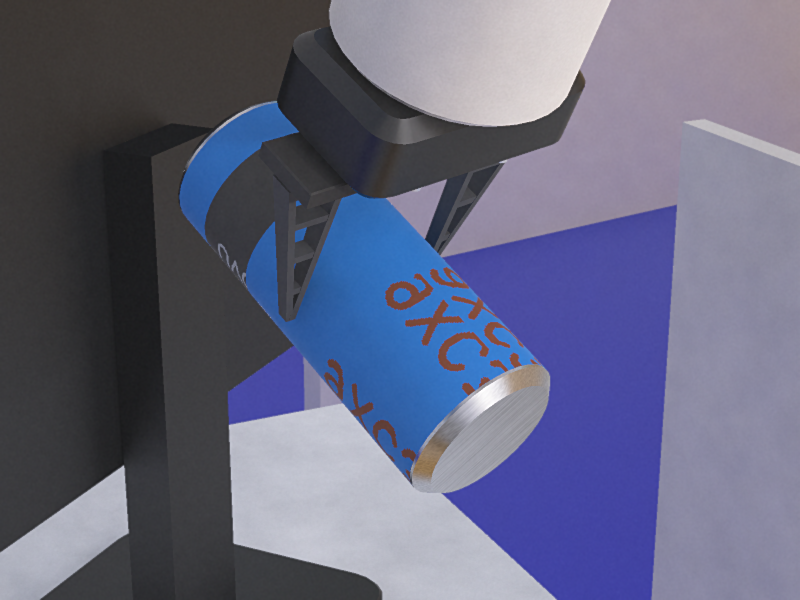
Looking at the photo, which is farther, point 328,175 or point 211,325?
point 211,325

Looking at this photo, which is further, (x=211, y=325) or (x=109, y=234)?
(x=211, y=325)

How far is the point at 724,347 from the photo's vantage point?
118.8cm

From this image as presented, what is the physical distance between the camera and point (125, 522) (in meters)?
0.96

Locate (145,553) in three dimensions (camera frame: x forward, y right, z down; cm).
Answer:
(76.3, -12.3, 12.2)

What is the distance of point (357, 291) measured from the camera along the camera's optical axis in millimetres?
471

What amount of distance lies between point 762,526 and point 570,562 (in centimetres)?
134.5

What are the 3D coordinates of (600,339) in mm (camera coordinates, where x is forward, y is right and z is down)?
(3391, 430, 85)

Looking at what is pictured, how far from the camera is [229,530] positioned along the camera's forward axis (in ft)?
2.64

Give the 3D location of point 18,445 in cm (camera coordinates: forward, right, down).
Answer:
(67.6, -16.3, 6.2)

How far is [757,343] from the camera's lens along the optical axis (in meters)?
1.15

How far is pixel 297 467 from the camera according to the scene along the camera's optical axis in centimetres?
103.1

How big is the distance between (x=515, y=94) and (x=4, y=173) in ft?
0.99

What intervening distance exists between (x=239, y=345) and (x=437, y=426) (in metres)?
0.40

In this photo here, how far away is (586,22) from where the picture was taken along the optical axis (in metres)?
0.40

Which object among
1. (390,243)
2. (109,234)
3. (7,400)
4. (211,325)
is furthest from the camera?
(211,325)

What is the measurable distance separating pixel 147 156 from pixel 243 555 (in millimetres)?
300

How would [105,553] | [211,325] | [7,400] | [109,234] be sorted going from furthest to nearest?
[105,553] > [211,325] > [109,234] > [7,400]

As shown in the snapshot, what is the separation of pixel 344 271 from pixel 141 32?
0.28 m

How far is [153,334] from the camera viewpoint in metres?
0.72

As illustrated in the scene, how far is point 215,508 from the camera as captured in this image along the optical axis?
2.582 feet

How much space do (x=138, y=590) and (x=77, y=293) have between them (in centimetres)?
16.3
